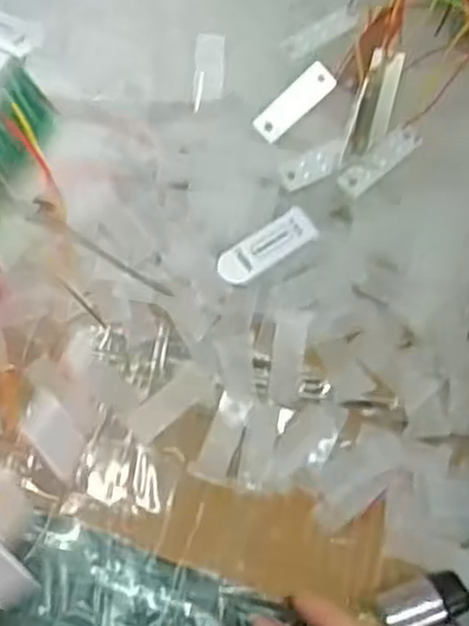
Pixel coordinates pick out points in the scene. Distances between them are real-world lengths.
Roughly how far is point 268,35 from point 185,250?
0.431 feet

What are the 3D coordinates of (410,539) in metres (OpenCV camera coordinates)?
(0.087, 0.115, 0.415)

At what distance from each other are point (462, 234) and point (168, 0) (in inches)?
8.47

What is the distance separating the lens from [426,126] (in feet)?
1.494

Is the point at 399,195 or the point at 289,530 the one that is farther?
the point at 399,195

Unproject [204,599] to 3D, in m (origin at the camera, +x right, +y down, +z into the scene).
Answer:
(-0.015, 0.142, 0.395)

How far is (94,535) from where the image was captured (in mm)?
398

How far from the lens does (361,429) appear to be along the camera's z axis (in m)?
0.434

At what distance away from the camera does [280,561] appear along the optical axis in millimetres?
406

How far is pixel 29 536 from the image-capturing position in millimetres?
393

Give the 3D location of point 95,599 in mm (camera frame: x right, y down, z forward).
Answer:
(-68, 141, 386)

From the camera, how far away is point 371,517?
420 millimetres

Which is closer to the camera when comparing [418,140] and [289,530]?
[289,530]

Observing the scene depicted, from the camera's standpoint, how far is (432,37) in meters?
0.461

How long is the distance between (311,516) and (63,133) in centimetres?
24.8

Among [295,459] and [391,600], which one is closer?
[391,600]

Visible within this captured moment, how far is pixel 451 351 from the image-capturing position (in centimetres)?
44.2

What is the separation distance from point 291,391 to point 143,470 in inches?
3.50

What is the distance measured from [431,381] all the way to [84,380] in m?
0.181

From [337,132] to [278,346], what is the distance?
4.73 inches

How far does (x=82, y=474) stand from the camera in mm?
408
